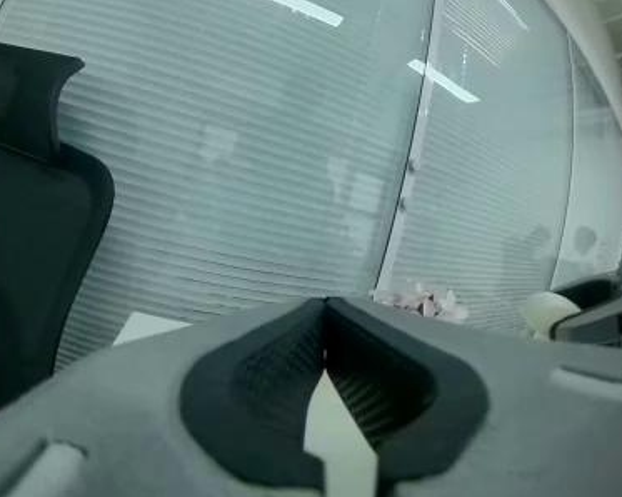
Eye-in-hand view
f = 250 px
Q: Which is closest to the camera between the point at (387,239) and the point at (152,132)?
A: the point at (152,132)
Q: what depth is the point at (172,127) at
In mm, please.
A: 406 mm
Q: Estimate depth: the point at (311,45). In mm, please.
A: 421 mm
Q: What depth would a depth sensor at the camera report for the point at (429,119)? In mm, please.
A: 547 mm
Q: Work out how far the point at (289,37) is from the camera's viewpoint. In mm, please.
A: 404 mm
